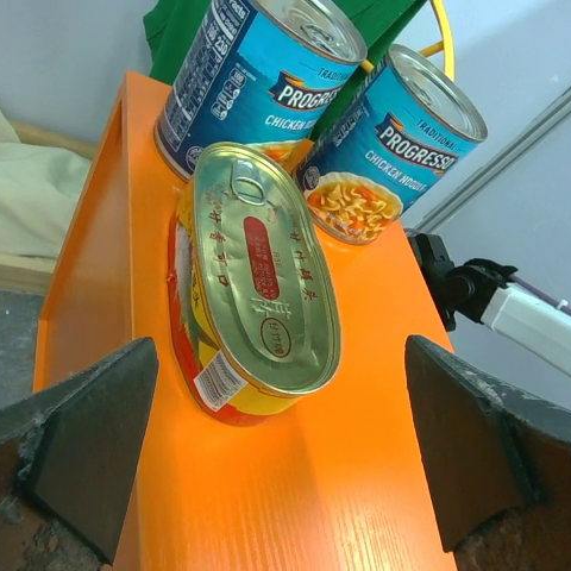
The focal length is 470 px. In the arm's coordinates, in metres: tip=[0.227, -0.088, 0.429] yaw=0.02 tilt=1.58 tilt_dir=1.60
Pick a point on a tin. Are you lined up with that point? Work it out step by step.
Tin: pixel (269, 62)
Going straight down, the gripper lands at: (190, 424)
Error right in the image ≈ -0.017 m (as if seen from straight overhead; perspective puts the point's pixel right of the landing spot)
Error up in the image ≈ 0.140 m
Image right, in the arm's axes = (cos(yaw), sin(yaw)) = (cos(0.02), sin(0.02)) = (1.000, 0.020)
Image up, in the arm's axes = (-sin(yaw), cos(yaw)) = (-0.020, 1.000)
Move = error right × image right + error up × image up = -0.017 × (1.000, 0.020) + 0.140 × (-0.020, 1.000) = (-0.020, 0.140) m
New position = tip + move = (0.227, -0.088) + (-0.020, 0.140) = (0.207, 0.052) m
Length of the move = √((-0.020)² + 0.140²) = 0.141 m
Lined up (within 0.02 m)? 0.141 ≥ 0.02, so no
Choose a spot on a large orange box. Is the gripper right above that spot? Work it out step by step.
Large orange box: pixel (317, 488)
Going straight down, the gripper lands at: (190, 424)
Error right in the image ≈ 0.066 m
Error up in the image ≈ -0.016 m
Image right, in the arm's axes = (cos(yaw), sin(yaw)) = (cos(0.02), sin(0.02)) = (1.000, 0.020)
Image up, in the arm's axes = (-sin(yaw), cos(yaw)) = (-0.020, 1.000)
Move = error right × image right + error up × image up = 0.066 × (1.000, 0.020) + (-0.016) × (-0.020, 1.000) = (0.066, -0.015) m
New position = tip + move = (0.227, -0.088) + (0.066, -0.015) = (0.293, -0.103) m
Length of the move = √(0.066² + (-0.015)²) = 0.068 m
Lined up (within 0.02 m)? 0.068 ≥ 0.02, so no
